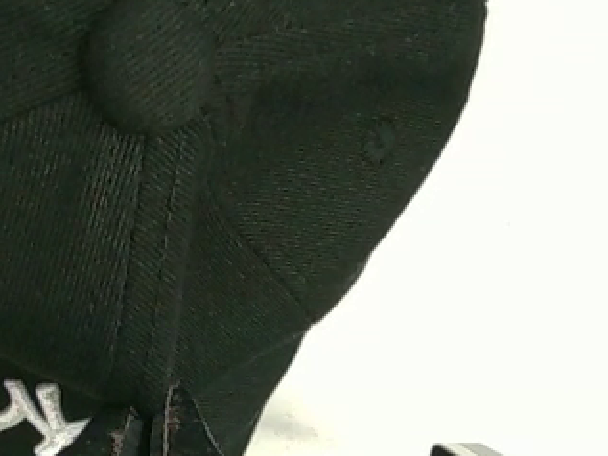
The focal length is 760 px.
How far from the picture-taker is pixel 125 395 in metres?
0.14

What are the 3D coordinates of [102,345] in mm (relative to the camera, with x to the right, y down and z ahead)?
(-37, 22, 135)

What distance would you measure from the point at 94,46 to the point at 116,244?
34mm

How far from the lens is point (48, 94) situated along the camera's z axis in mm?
129

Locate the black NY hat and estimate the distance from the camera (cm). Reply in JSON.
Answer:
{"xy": [64, 104], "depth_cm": 13.0}

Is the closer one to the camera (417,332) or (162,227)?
(162,227)

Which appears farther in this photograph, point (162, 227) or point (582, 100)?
point (582, 100)

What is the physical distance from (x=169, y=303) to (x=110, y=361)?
15 millimetres

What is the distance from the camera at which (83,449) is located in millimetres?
99

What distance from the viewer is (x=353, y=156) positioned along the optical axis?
0.17 meters

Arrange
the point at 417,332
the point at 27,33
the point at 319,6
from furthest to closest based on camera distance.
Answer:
the point at 417,332, the point at 319,6, the point at 27,33

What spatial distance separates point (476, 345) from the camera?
0.54 m

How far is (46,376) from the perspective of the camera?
0.14m

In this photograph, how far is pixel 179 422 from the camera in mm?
114

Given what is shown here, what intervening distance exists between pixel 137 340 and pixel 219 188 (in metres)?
0.03

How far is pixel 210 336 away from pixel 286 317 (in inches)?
0.72

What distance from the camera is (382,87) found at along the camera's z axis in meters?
0.17

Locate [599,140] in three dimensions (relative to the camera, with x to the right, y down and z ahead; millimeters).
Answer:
(205, -59, 579)
